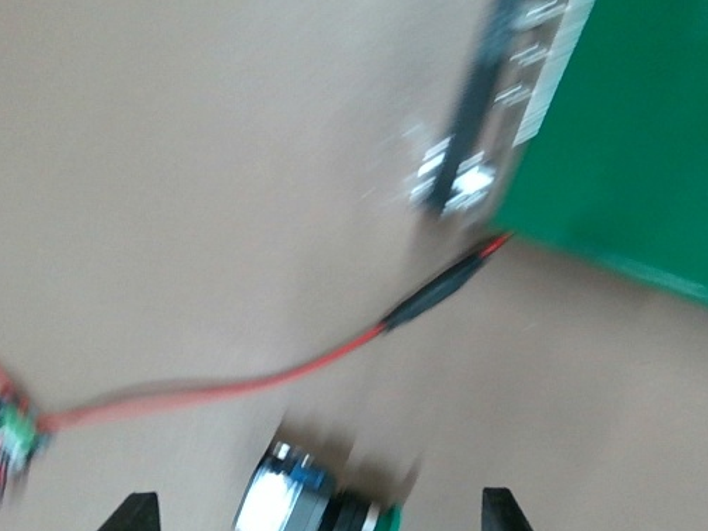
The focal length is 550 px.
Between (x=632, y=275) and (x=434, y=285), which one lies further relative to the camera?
(x=434, y=285)

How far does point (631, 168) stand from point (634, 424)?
14.8 cm

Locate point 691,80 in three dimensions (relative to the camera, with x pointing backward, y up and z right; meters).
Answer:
(-0.181, 0.061, 0.111)

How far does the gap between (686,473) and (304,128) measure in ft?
0.85

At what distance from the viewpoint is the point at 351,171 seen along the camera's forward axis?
0.849 feet

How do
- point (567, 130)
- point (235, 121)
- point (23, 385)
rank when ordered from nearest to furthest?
point (567, 130)
point (235, 121)
point (23, 385)

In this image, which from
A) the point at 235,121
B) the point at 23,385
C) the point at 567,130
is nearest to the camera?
the point at 567,130

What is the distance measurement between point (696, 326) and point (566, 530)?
125 millimetres

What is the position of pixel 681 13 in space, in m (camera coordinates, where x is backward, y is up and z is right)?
(-0.177, 0.081, 0.105)

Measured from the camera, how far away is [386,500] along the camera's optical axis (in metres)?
0.29

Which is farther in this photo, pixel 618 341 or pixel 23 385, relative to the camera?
pixel 23 385

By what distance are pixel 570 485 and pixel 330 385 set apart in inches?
5.38

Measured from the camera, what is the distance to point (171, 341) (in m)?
0.28

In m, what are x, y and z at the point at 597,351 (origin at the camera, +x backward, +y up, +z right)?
(-0.265, -0.042, 0.120)

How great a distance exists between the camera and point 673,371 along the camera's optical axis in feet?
0.87

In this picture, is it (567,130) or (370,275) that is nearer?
(567,130)

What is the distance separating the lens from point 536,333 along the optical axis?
0.27 meters

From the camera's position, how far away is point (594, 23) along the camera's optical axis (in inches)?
7.09

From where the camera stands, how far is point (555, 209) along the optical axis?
0.629 ft

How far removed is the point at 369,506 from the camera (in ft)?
0.88

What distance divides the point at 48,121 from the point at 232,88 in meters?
0.09

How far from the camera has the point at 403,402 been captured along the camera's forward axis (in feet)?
0.90

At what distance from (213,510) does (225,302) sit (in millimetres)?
119
